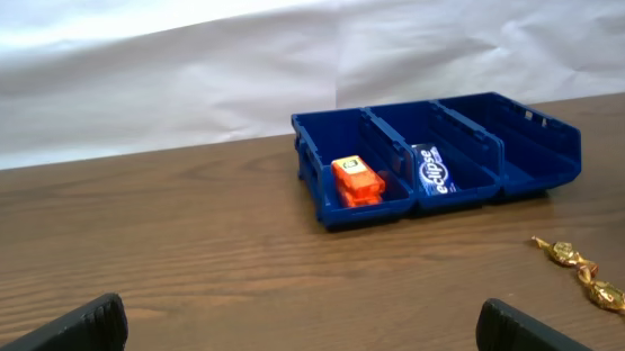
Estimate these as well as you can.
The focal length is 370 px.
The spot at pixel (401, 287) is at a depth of 0.326 m.
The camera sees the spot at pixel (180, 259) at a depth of 0.363 m.
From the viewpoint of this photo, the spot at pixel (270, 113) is 0.608 m away.
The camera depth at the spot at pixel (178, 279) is 0.338 m.
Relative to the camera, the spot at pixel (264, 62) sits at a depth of 0.564 m.
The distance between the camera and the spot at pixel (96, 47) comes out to 0.500 m.
